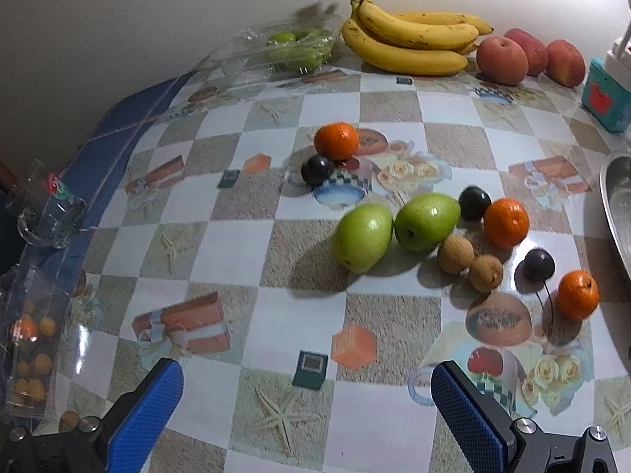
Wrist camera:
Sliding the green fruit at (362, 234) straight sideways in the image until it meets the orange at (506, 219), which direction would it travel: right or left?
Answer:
right
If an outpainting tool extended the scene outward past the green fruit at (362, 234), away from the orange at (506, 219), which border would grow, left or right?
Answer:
left
